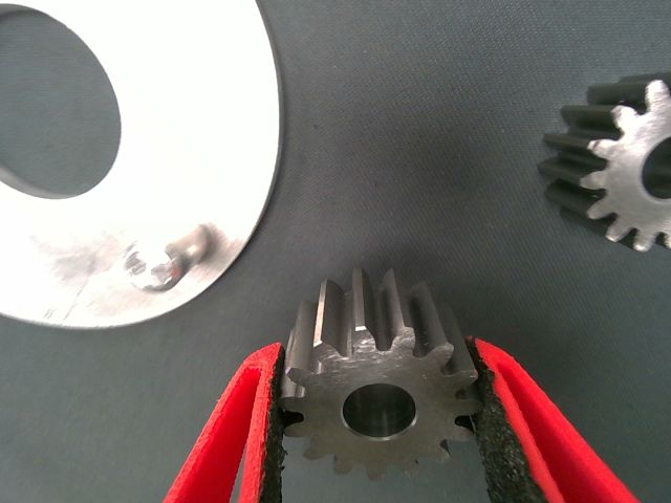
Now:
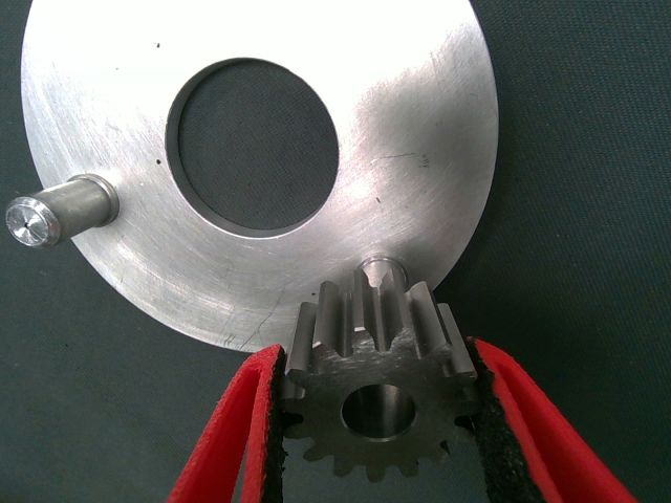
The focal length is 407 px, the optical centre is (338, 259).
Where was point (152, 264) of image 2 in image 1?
out of view
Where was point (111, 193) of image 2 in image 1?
out of view
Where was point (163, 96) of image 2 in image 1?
out of view
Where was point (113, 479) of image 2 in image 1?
out of view
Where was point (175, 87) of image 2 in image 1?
out of view
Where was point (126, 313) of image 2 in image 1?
out of view
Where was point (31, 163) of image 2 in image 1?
out of view
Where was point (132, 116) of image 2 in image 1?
out of view
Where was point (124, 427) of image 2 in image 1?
out of view
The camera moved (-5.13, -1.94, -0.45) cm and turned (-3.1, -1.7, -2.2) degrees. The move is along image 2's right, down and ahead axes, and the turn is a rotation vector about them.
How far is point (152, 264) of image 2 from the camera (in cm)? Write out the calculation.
Same point in image 1: out of view, so can't triangulate
Depth ≈ 12.5 cm
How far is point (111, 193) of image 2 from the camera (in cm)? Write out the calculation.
Same point in image 1: out of view, so can't triangulate
Depth ≈ 11.6 cm
